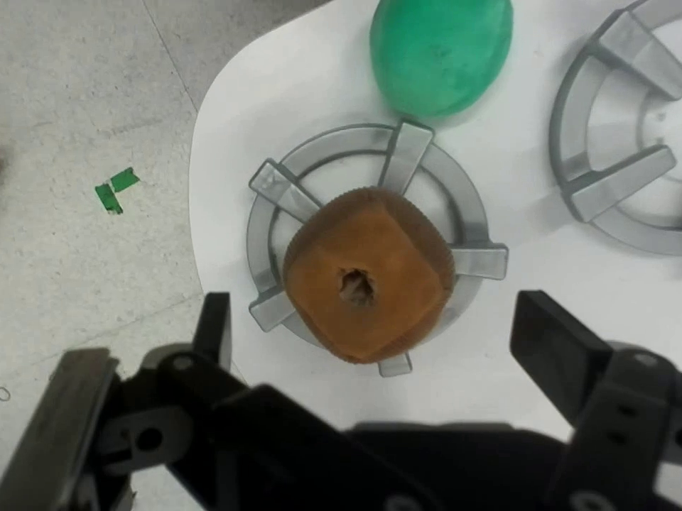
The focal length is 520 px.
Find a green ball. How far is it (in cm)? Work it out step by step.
Pixel: (439, 37)
Edges: (371, 58), (505, 58)
Size in the image = 505 - 371 = 134 px
Real size ~ 5.5 cm
Depth = focal length * real size / size in the image = 520 * 5.5 / 134 = 21.3 cm
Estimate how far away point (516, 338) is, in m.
0.161
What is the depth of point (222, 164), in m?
0.294
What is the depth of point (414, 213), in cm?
23.0
